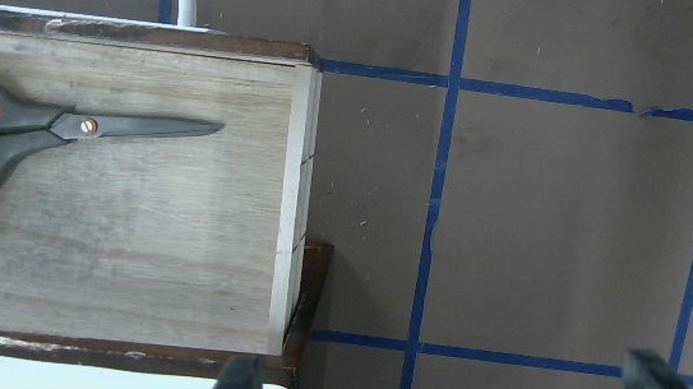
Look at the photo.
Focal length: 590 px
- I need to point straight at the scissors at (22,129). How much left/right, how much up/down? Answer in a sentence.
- Aligning the claw with the scissors at (22,129) in the gripper's own frame takes 24.7 centimeters left and 5.1 centimeters up.
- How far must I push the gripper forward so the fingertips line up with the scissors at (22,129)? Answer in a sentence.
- Projected onto the approach axis, the distance from the fingertips to the scissors at (22,129) comes to 21.5 centimeters.
